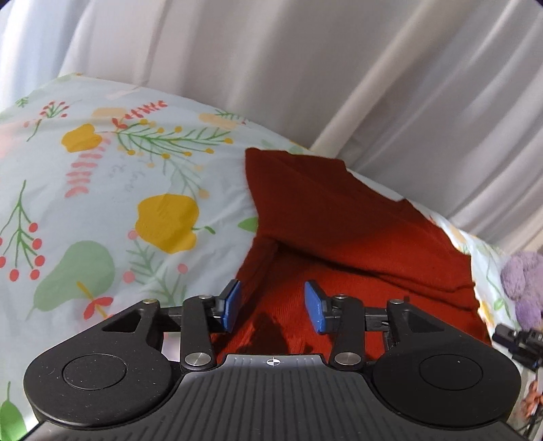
The scene depth at the surface at [336, 364] is 6.0 cm.
Between the surface at [75, 266] and the surface at [279, 395], the object deeper in the scene is the surface at [75, 266].
From the viewpoint of this photo, the surface at [94, 318] is 14.7 cm away.
The picture puts the surface at [221, 66] at a depth of 39.1 cm.
The estimated distance from the surface at [94, 318] to the surface at [279, 395] is 17.1 cm.
The estimated depth of the surface at [194, 135] from the camera is 33.9 cm.
The distance between the camera and the surface at [237, 191] comes out to 30.4 cm.
The surface at [75, 266] and the surface at [237, 191] sit about 20.0 cm from each other.
